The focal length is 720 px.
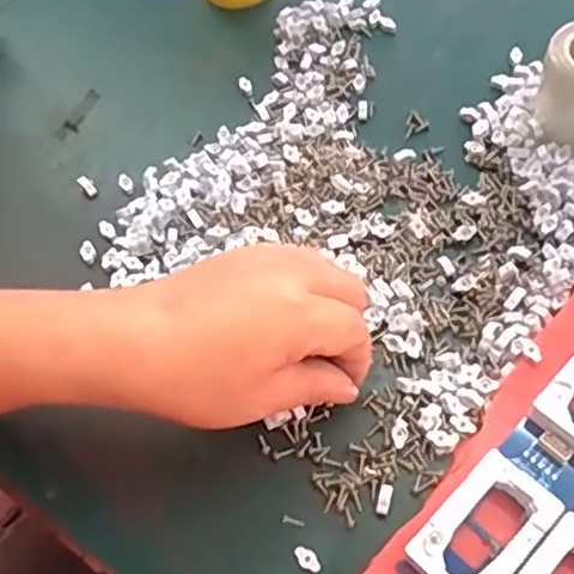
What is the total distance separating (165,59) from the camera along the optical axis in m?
0.527

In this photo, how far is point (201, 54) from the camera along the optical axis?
0.516 meters

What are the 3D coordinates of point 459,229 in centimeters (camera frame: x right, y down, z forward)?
(9.9, -3.3, 41.1)

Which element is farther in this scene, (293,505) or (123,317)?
(293,505)

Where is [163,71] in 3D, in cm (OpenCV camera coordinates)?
(-8.7, -15.2, 51.9)

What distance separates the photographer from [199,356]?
0.291 m

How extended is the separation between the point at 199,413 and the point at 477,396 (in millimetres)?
139

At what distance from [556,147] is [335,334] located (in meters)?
0.201

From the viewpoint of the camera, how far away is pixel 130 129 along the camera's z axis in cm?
49.0

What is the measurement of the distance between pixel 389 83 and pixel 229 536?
0.995 ft

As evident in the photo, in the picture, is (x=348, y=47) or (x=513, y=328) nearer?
(x=513, y=328)

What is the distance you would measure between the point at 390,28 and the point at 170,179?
193 millimetres

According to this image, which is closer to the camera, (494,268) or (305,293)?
(305,293)

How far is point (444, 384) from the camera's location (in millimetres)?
362

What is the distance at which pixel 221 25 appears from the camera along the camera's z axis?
535mm

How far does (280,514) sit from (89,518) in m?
0.096

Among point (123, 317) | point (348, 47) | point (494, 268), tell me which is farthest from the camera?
point (348, 47)

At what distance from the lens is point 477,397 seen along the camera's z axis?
1.167 feet

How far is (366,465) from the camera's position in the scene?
350mm

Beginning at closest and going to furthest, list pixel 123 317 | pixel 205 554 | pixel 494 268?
1. pixel 123 317
2. pixel 205 554
3. pixel 494 268

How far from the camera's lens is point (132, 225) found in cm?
43.9

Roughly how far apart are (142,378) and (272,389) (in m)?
0.057

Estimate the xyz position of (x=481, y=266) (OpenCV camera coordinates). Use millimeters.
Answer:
(108, -12, 397)
